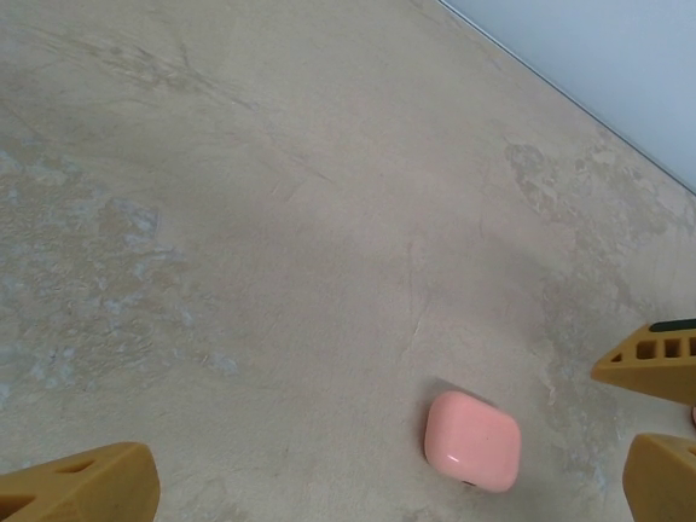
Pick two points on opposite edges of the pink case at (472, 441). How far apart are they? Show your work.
Real span ≈ 4.2 cm
Edge pixels: (459, 478), (487, 405)
Apparent span = √((487 - 459)² + (478 - 405)²) = 78 px
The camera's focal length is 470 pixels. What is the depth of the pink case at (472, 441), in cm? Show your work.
Distance from the camera = focal length × real span / apparent span = 470 × 4.2 / 78 = 25.3 cm
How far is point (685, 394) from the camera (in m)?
0.251
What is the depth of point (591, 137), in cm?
51.8
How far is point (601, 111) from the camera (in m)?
0.643
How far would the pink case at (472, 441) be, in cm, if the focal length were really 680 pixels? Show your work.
Distance from the camera = focal length × real span / apparent span = 680 × 4.2 / 78 = 36.6 cm
